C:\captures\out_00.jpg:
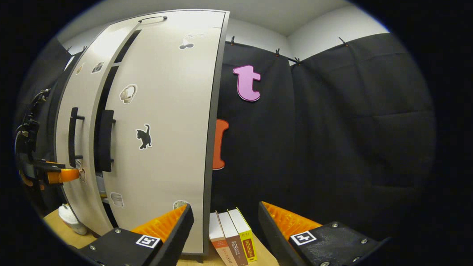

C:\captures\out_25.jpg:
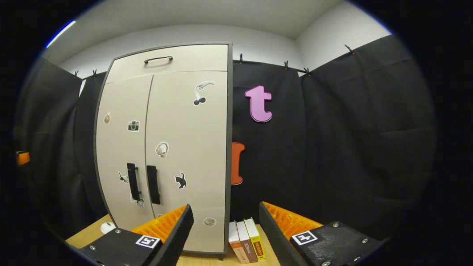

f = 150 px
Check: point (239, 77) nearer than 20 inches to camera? no
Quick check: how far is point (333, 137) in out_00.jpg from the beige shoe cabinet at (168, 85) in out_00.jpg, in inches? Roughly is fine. 34
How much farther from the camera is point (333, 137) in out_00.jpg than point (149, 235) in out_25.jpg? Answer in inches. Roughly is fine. 25
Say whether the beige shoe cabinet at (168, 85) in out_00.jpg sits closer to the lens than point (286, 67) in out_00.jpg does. yes
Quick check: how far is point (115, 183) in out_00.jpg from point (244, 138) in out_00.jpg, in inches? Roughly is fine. 27
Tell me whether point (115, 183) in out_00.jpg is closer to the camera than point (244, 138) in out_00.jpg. yes
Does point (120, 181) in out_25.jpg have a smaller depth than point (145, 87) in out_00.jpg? no
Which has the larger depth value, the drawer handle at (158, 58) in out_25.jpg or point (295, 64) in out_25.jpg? point (295, 64) in out_25.jpg
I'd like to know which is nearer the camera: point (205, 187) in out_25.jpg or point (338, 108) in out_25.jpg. point (205, 187) in out_25.jpg
